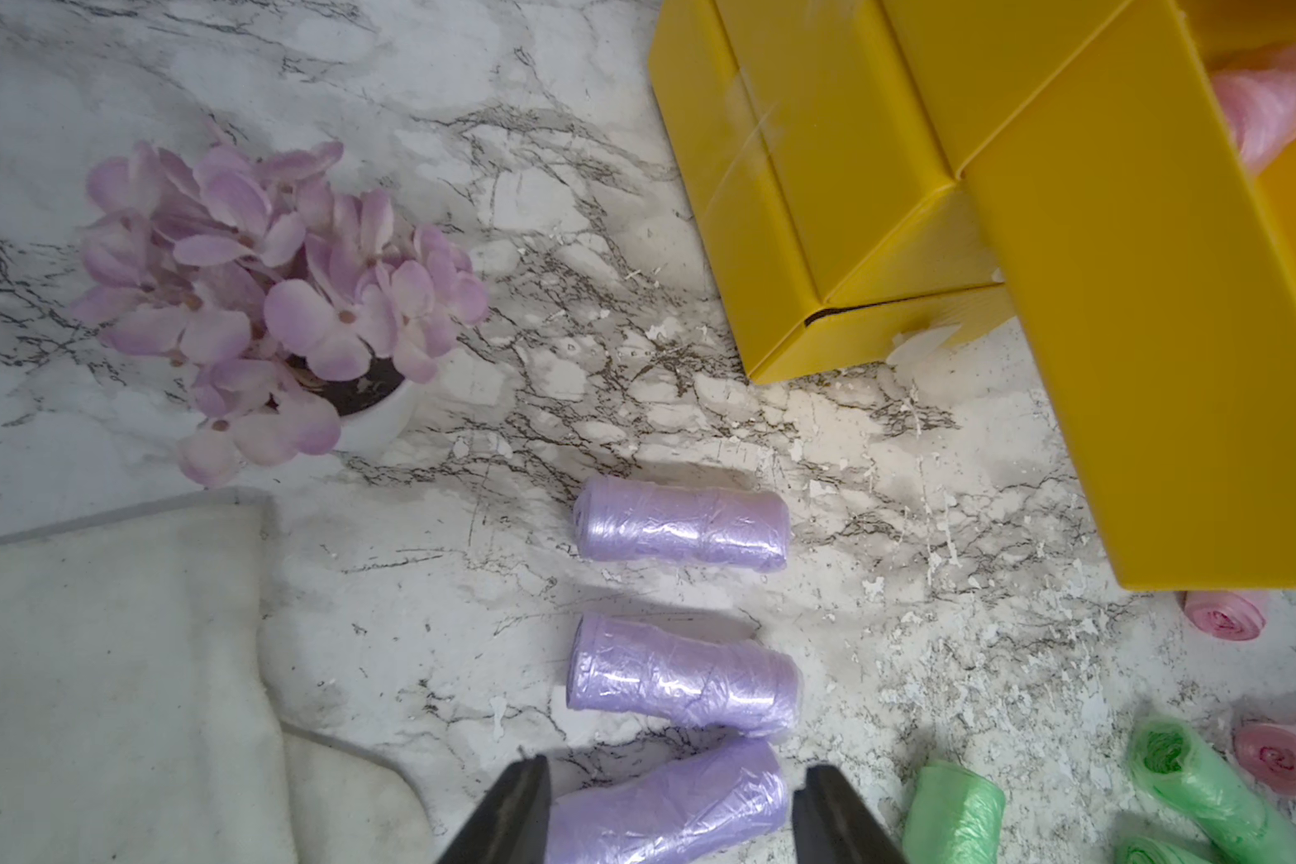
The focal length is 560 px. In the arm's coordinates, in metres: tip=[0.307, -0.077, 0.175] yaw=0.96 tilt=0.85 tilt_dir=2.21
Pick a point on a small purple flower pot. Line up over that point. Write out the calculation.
Small purple flower pot: pixel (277, 307)
Where the gripper would land: (544, 717)
Gap right in the image ≈ -0.091 m
Gap up in the image ≈ 0.104 m
Image right, in the arm's axes = (cos(yaw), sin(yaw)) = (cos(0.96), sin(0.96)) = (0.574, 0.819)
Image up, in the arm's axes = (-sin(yaw), cos(yaw)) = (-0.819, 0.574)
Move = gap right · image right + gap up · image up = -0.091 · (0.574, 0.819) + 0.104 · (-0.819, 0.574) = (-0.137, -0.015) m
New position = tip + move = (0.307, -0.077) + (-0.137, -0.015) = (0.170, -0.092) m
Distance to move = √((-0.137)² + (-0.015)²) = 0.138 m
Lined up before the move (within 0.02 m)? 0.138 ≥ 0.02, so no
